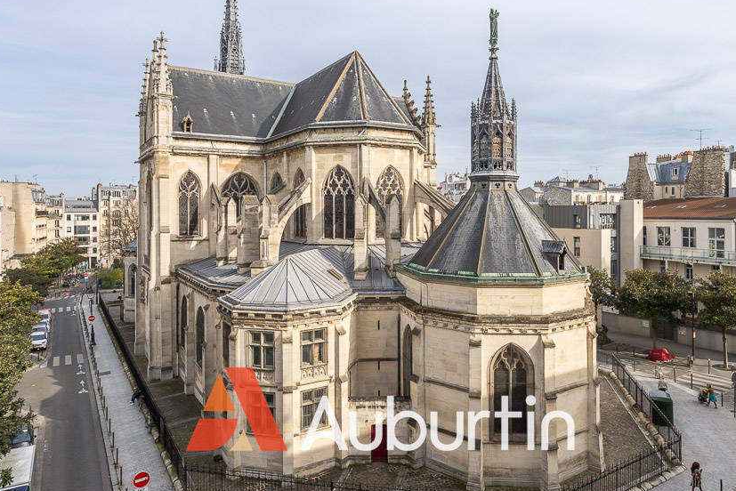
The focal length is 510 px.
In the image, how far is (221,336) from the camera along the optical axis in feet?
74.9

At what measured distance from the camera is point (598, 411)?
20301 millimetres

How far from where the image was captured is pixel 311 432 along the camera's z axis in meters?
20.6

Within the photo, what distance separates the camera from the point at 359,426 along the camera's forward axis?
21.9 m

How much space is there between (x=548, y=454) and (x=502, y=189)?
1042cm

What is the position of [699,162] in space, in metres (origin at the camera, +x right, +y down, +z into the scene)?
(34.27, -8.65, 51.45)

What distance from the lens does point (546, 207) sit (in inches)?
2065

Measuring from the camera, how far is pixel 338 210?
97.8 ft

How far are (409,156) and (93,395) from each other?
23.5 m

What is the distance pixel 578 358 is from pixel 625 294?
22.4 m

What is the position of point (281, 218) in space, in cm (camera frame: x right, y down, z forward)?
(-446, -146, 2658)

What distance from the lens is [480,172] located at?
22371 mm

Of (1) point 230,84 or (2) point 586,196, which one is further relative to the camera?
(2) point 586,196

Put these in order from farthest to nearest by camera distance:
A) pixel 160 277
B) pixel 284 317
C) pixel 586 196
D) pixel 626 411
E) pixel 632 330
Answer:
1. pixel 586 196
2. pixel 632 330
3. pixel 160 277
4. pixel 626 411
5. pixel 284 317

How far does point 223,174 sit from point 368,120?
38.2 feet

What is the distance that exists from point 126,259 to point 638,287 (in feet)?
148

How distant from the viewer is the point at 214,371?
25.2 meters

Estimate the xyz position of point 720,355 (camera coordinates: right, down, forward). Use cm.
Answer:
(2649, 818, 3827)

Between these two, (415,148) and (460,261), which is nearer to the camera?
(460,261)

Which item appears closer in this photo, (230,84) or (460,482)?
(460,482)

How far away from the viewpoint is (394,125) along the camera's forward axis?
29.2m

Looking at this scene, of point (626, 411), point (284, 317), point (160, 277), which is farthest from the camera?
point (160, 277)

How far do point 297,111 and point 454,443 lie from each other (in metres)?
23.0
